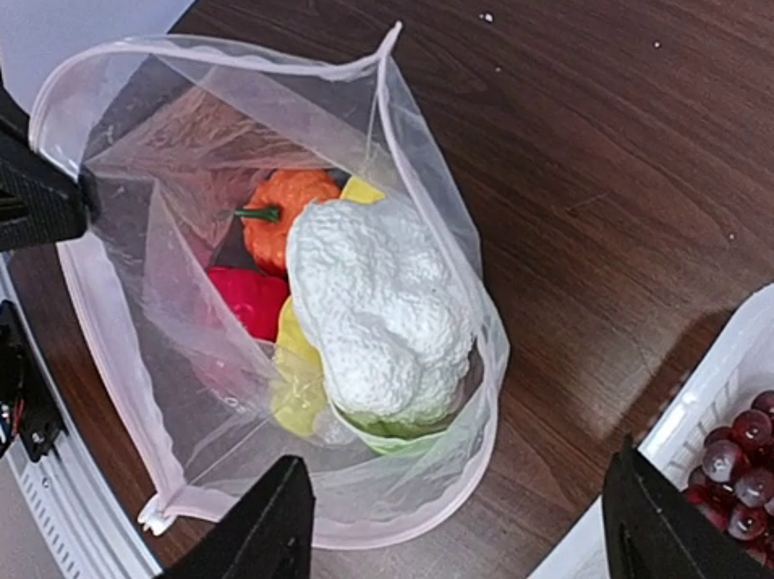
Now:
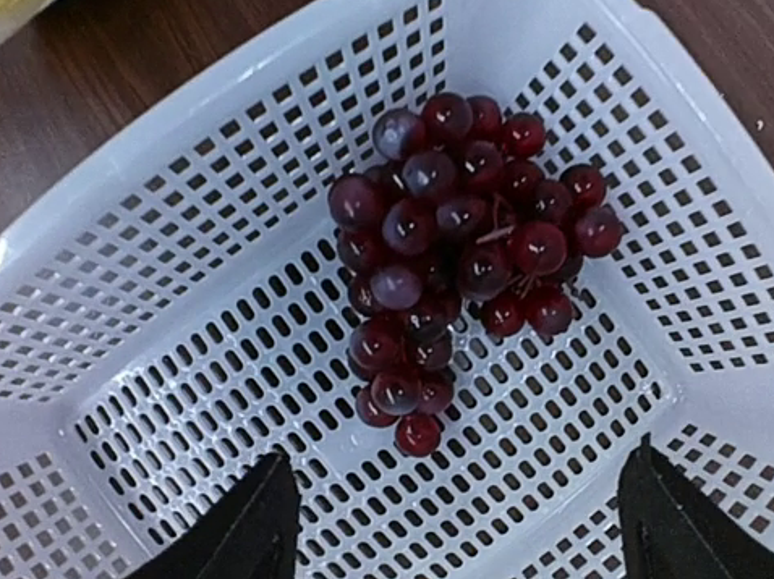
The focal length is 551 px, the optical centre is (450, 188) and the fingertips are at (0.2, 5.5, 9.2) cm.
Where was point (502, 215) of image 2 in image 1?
out of view
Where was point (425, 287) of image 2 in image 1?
[765, 549]
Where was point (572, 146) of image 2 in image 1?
out of view
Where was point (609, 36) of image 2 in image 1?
out of view
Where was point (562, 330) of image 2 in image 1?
out of view
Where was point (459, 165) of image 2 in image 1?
out of view
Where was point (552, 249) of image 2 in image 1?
out of view
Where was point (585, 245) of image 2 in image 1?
out of view
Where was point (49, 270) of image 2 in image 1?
out of view
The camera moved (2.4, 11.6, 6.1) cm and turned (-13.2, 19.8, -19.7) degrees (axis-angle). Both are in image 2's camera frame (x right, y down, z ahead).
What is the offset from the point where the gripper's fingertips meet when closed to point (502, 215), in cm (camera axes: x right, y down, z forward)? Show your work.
Match in image 1: out of view, so can't triangulate
Depth by eye: about 21.4 cm
Right of the camera = (x - centre x) * depth / focal length = (502 - 450) * 21.4 / 551 = 2.0 cm
Down from the camera = (y - centre y) * depth / focal length = (215 - 188) * 21.4 / 551 = 1.0 cm
From the fingertips = (right, down, depth) - fingertips = (2.0, 1.0, 21.4) - (0.2, 5.5, 9.2) = (1.8, -4.5, 12.2) cm
Would closing now pinch that exact spot? no
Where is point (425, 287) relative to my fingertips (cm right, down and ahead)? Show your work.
Match in image 1: (765, 549)
Lens distortion: too large to triangulate
Depth by eye: about 20.8 cm
Right of the camera = (x - centre x) * depth / focal length = (425 - 450) * 20.8 / 551 = -0.9 cm
Down from the camera = (y - centre y) * depth / focal length = (287 - 188) * 20.8 / 551 = 3.7 cm
From the fingertips = (right, down, depth) - fingertips = (-0.9, 3.7, 20.8) - (0.2, 5.5, 9.2) = (-1.1, -1.8, 11.6) cm
Would closing now pinch that exact spot? no
